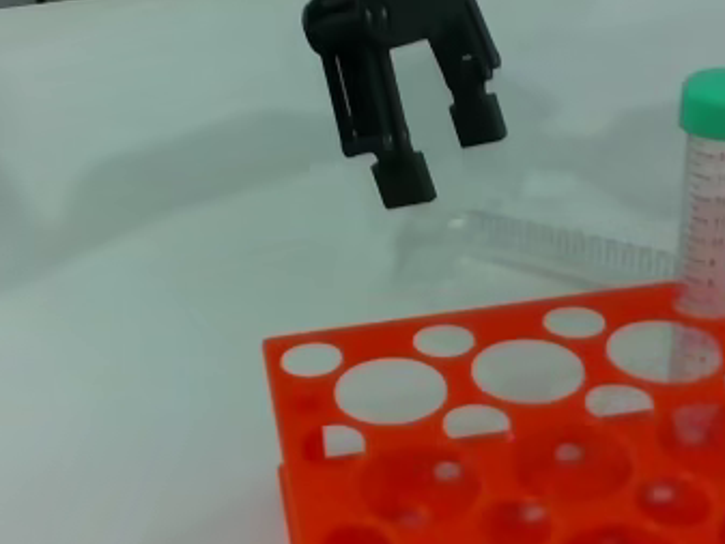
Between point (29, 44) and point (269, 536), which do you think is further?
point (29, 44)

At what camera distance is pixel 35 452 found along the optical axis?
41.3cm

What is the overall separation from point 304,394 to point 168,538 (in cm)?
8.0

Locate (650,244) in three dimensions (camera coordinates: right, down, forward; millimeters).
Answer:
(111, -11, 507)

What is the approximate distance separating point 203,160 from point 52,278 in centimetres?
10.5

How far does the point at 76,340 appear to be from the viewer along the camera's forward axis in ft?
1.52

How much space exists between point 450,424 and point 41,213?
268mm

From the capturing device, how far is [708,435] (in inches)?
12.88

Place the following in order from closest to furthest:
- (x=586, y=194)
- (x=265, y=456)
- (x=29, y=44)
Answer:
1. (x=265, y=456)
2. (x=586, y=194)
3. (x=29, y=44)

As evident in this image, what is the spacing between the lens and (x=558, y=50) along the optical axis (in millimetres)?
662

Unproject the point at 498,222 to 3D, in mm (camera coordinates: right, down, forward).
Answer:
(54, -20, 524)

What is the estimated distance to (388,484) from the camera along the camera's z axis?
1.022 feet

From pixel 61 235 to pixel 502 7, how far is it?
11.87 inches

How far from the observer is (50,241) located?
0.52 m

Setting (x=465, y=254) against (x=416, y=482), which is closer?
(x=416, y=482)

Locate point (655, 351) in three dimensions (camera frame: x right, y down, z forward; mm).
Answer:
(79, 22, 357)

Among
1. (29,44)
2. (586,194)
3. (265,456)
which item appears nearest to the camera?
(265,456)

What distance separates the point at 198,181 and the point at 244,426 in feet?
0.55

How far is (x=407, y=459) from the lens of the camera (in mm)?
314

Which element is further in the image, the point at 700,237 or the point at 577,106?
the point at 577,106

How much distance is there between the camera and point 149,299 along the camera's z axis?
1.586 ft

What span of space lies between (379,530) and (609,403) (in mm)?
79

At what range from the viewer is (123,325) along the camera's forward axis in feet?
1.54
